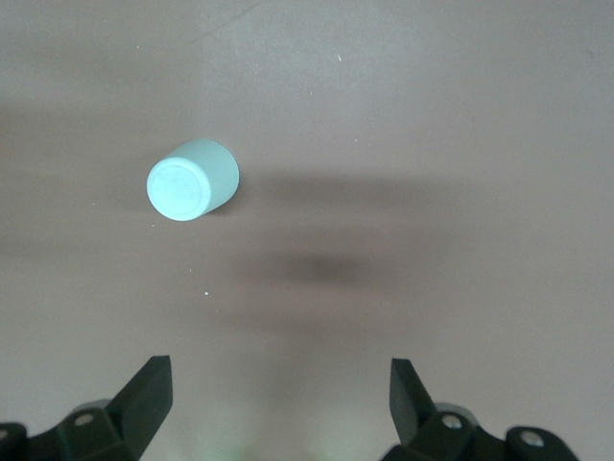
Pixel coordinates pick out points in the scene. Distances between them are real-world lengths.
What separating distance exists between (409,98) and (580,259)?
266 millimetres

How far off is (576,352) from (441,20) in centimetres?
41.4

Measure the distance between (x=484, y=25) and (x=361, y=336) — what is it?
1.161ft

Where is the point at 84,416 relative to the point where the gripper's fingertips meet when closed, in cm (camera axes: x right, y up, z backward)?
(-5.8, 0.3, 5.1)

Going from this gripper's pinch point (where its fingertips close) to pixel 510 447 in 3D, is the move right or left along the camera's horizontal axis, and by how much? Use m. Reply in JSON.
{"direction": "right", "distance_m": 0.063}

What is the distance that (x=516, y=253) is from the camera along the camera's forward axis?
41.2 cm

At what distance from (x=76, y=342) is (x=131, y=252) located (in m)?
0.16

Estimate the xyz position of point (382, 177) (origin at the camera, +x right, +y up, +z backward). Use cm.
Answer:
(7.7, 5.8, -39.1)

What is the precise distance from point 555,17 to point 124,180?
0.46 metres

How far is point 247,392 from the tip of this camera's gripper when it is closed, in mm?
370

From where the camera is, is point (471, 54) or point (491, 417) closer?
point (471, 54)

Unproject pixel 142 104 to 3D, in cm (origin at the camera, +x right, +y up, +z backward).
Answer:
(-17.2, 13.1, -37.9)

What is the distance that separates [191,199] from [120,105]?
15.0cm

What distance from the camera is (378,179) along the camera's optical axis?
1.288 feet

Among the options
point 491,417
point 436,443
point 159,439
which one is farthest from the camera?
point 159,439

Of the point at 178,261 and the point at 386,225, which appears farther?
the point at 178,261

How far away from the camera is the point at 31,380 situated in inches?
19.74

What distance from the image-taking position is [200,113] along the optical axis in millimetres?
380

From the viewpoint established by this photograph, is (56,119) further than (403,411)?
Yes

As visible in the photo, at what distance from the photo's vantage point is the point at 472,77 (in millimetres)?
357

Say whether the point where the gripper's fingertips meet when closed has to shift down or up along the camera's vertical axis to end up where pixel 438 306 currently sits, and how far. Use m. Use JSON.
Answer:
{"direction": "down", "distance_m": 0.029}

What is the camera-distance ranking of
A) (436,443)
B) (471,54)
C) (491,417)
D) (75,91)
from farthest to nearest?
(491,417)
(75,91)
(471,54)
(436,443)

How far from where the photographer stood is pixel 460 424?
0.10 m

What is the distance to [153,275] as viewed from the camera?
0.44 meters

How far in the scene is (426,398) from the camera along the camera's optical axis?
0.390 feet

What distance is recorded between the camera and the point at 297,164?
0.39 meters

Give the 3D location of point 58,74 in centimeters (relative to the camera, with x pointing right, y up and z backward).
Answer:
(-25.5, 16.0, -37.3)
